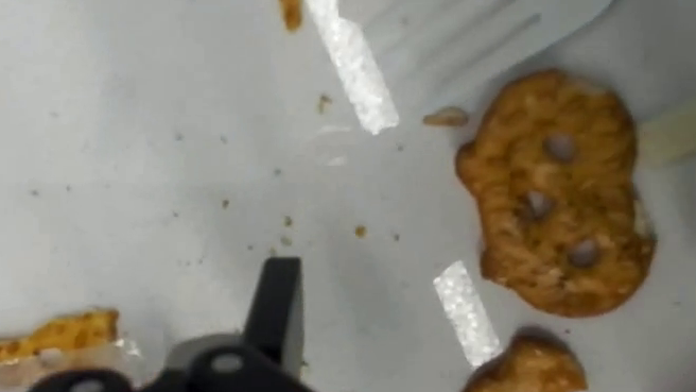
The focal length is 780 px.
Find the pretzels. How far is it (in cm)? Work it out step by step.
Pixel: (525, 250)
Opposite edges: (532, 73), (576, 317)
Size in the image = √((576 − 532)² + (317 − 73)²) = 248 px
Actual size ≈ 6.0 cm
Distance = focal length × actual size ÷ size in the image = 780 × 6.0 ÷ 248 = 18.9 cm
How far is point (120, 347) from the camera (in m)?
0.202
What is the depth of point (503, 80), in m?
0.178
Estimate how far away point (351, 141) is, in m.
0.186
